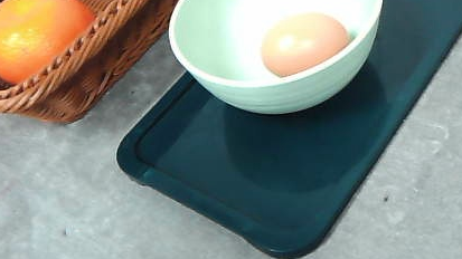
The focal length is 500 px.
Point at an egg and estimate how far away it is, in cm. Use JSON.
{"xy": [303, 44], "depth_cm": 31.0}
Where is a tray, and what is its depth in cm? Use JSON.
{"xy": [298, 182], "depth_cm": 30.7}
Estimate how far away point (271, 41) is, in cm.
32.3
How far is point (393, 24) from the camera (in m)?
0.366
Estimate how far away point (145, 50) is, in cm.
40.6
